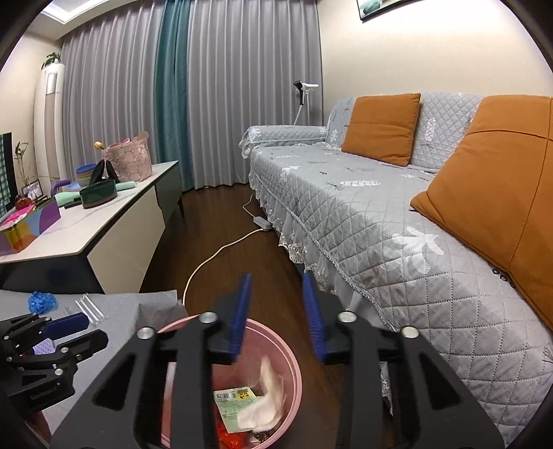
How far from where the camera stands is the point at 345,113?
138.0cm

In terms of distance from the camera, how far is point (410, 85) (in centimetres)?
83.2

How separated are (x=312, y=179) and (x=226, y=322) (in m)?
0.55

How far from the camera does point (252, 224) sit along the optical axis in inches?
50.86

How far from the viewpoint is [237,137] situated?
1969 millimetres

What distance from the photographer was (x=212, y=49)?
1.49 metres

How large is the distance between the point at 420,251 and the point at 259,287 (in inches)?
25.03

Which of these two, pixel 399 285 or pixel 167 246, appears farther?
pixel 167 246

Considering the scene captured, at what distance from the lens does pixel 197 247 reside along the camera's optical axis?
3.462 ft

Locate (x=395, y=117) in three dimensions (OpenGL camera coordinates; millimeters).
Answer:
(595, 545, -832)

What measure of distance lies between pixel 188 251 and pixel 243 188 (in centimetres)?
111.9

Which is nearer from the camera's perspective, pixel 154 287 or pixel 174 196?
pixel 154 287

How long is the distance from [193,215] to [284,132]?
94.5 cm

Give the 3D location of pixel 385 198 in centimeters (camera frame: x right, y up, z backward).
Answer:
(24.3, 6.4, -42.4)

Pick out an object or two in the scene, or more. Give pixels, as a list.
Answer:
- cream paper bag (266, 401)
- green-labelled packet (233, 402)

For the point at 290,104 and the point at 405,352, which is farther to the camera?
the point at 290,104

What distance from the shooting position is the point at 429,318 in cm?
20.4

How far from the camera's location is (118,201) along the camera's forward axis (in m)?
0.51
